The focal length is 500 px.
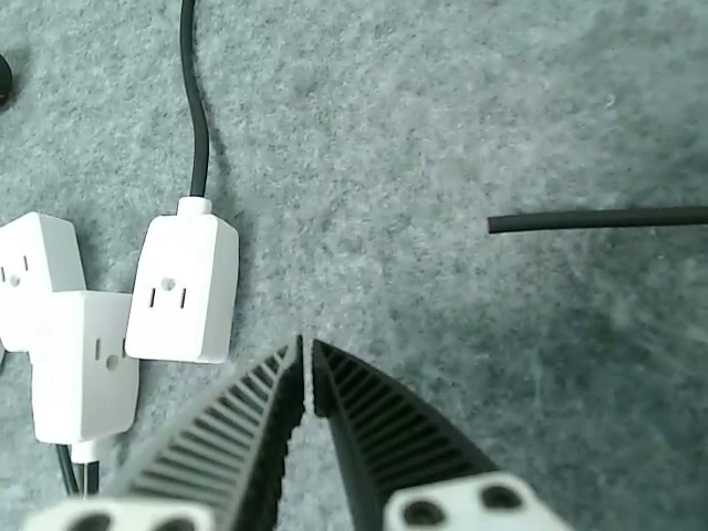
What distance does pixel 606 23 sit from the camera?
6.19 inches

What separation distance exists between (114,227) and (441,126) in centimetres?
13.9

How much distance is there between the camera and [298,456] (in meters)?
0.159

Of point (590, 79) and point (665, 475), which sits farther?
point (590, 79)

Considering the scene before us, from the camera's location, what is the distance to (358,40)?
0.616ft

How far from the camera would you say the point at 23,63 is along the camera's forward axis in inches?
10.17

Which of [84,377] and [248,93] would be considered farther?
[248,93]

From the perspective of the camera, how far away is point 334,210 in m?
0.175

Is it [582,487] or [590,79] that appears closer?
[582,487]

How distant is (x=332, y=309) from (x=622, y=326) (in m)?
0.086

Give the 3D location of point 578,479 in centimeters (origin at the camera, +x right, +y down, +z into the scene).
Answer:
(5.9, 5.6, 13.1)

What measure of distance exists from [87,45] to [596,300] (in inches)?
9.87

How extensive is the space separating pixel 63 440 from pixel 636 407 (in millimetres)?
170

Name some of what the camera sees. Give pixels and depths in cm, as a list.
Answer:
- dark lead (198, 100): 20.4 cm

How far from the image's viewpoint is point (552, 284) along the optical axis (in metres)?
0.145

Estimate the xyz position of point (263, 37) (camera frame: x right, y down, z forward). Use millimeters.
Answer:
(-36, -93, 204)

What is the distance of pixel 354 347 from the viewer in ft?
0.528

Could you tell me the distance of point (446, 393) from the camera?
148 mm
